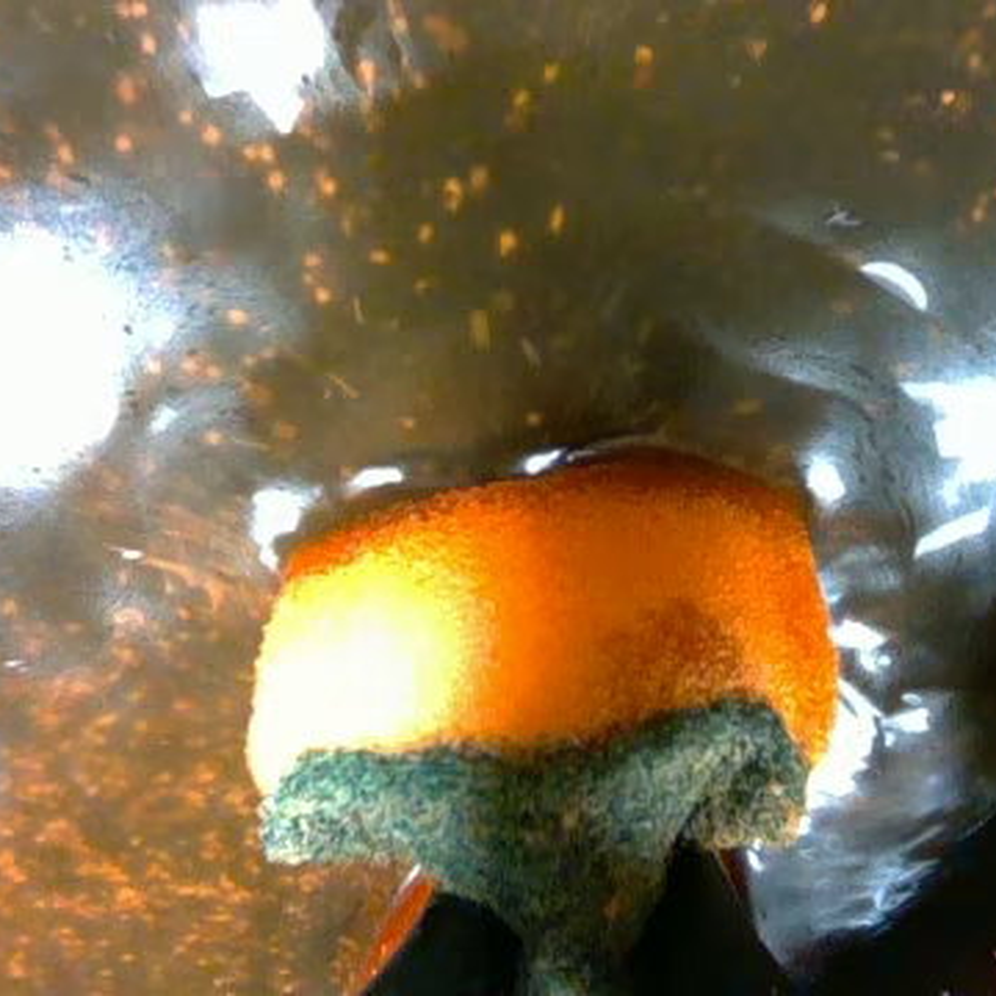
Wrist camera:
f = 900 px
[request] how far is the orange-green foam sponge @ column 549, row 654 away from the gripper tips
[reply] Close to 3.3 cm.
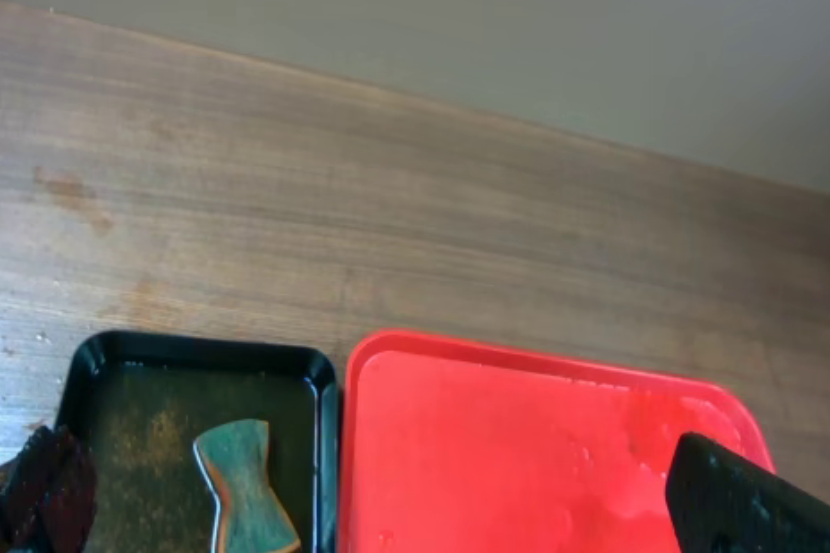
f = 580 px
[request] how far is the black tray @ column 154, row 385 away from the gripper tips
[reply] Close to 38.4 cm.
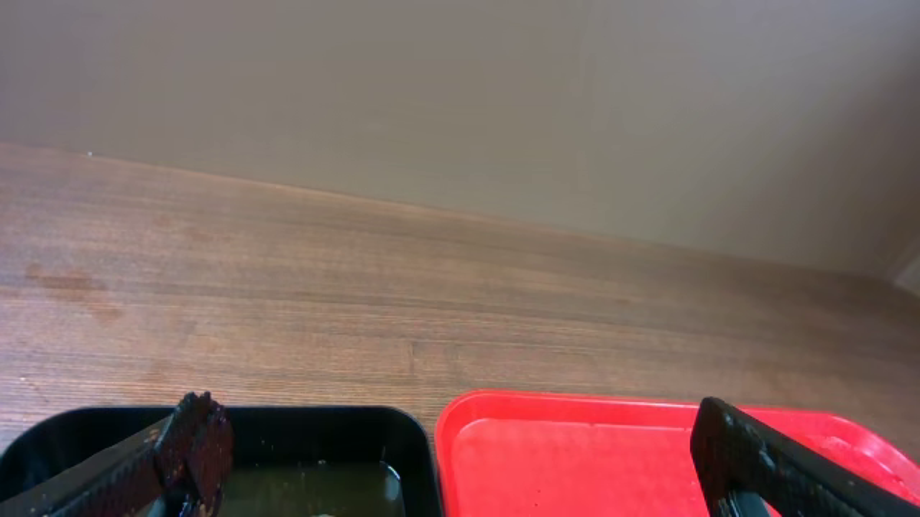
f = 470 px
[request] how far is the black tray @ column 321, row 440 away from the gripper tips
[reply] Close to 19.5 cm.
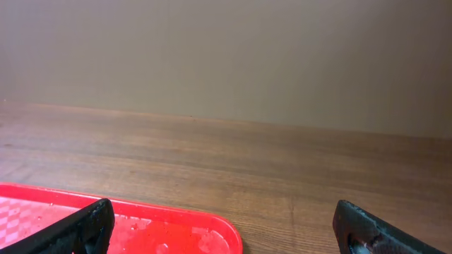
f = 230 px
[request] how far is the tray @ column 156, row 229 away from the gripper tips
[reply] Close to 24.3 cm.
